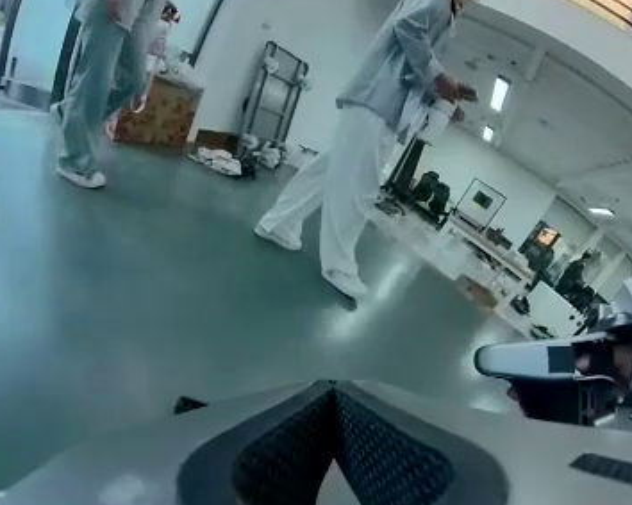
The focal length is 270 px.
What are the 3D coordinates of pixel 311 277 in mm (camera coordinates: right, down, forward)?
(-22, 123, 1324)

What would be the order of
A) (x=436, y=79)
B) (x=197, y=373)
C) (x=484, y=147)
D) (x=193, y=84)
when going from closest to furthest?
1. (x=197, y=373)
2. (x=436, y=79)
3. (x=193, y=84)
4. (x=484, y=147)

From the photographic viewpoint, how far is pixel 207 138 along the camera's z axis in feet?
7.57

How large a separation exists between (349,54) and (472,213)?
2.47 metres

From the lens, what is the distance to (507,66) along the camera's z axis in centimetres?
271.7

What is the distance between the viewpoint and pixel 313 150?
3635 mm

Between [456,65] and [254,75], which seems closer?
[254,75]

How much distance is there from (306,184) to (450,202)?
20.268 feet

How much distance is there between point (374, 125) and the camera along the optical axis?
93.5cm

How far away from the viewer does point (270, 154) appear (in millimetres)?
2595

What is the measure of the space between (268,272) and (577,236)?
302.13 inches

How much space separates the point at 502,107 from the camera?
11.834 ft

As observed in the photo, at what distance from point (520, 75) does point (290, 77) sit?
10.011 feet

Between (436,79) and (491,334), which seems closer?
(436,79)

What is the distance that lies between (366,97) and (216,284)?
880 millimetres

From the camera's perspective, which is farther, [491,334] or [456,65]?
[456,65]

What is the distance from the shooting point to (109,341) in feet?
1.95

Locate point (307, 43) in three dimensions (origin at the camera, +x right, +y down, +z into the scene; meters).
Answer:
(-0.102, -2.162, 2.396)

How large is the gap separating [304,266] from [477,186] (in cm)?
241.8

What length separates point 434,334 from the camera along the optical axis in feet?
4.58

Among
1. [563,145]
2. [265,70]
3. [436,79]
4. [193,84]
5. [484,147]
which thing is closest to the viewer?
[436,79]

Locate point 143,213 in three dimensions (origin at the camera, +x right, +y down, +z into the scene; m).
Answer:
(-0.768, -0.173, 1.097)

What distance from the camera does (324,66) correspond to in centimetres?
279.2
